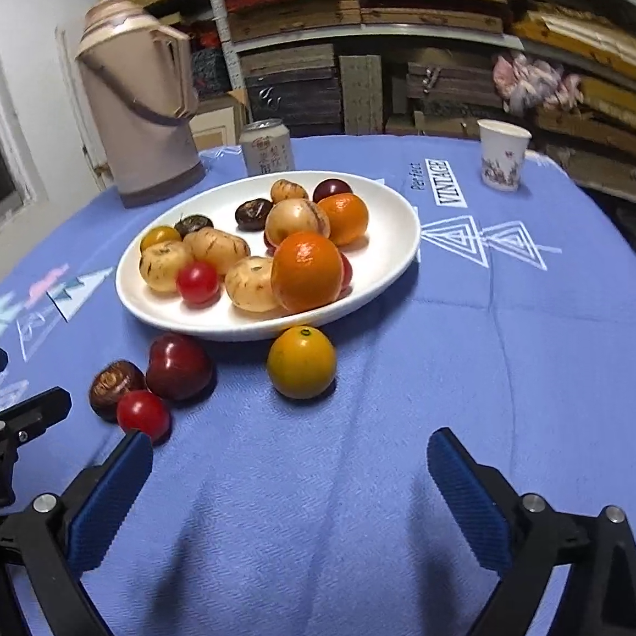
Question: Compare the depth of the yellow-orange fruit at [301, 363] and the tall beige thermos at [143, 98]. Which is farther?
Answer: tall beige thermos

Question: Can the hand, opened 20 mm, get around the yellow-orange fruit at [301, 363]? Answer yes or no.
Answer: no

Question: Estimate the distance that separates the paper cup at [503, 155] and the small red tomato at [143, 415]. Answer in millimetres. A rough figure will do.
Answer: 458

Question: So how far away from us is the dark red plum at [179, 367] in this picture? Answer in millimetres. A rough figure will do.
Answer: 181

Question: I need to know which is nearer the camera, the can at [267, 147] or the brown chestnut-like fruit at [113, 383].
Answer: brown chestnut-like fruit

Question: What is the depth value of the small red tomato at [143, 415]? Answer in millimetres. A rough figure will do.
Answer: 170

